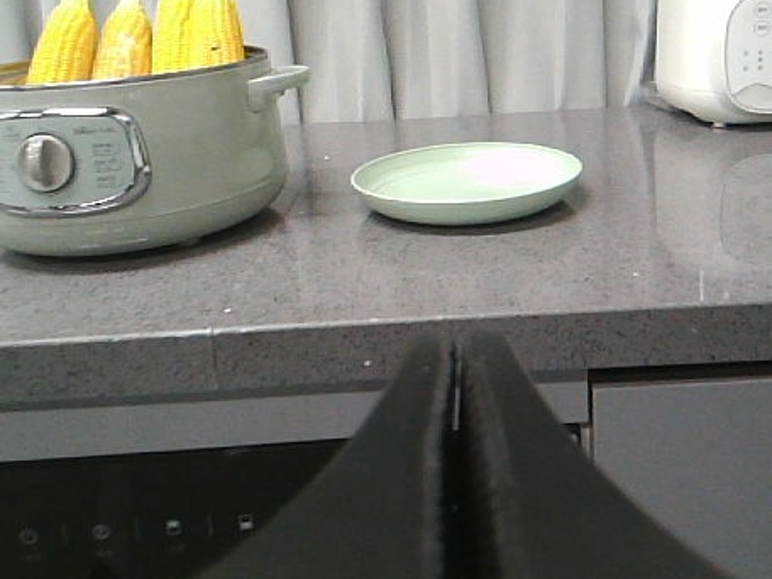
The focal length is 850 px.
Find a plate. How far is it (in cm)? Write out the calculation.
Pixel: (478, 181)
Edges: (352, 183), (574, 183)
Apparent size = 574 - 352 = 222 px
Actual size ≈ 18.7 cm
Distance = focal length × actual size / apparent size = 850 × 18.7 / 222 = 71.6 cm
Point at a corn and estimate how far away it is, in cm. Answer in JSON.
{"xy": [63, 55], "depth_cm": 70.3}
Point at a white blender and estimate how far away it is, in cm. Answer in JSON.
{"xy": [759, 21], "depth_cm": 87.6}
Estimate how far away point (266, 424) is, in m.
0.527
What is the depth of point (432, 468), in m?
0.083
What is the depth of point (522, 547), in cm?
6.9
